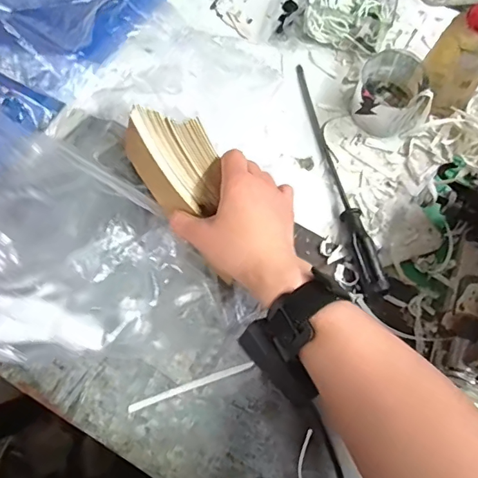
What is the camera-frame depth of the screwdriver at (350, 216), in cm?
45.3
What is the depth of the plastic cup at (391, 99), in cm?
47.4
